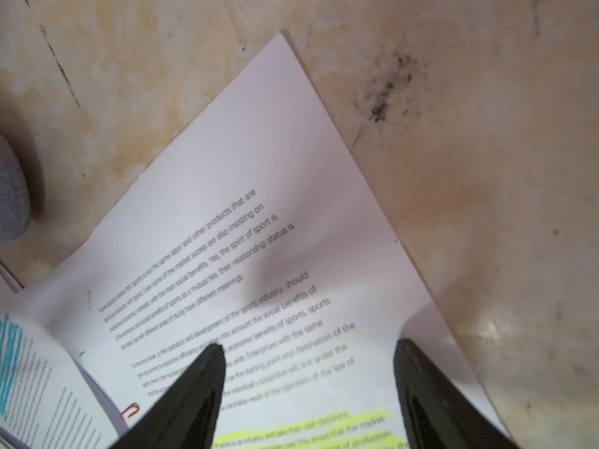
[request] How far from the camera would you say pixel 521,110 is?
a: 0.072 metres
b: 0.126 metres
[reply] a
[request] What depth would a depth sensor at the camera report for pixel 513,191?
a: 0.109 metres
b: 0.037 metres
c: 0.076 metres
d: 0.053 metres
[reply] c
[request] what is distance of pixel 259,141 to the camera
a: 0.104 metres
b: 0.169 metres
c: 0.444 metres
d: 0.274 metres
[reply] a
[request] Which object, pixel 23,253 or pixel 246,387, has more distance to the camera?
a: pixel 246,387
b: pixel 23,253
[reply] b
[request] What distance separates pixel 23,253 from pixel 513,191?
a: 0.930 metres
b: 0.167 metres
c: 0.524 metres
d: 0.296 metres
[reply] d
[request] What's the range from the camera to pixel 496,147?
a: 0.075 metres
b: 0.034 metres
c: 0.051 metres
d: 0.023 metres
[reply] a
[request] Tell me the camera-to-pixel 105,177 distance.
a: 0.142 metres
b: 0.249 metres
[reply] a
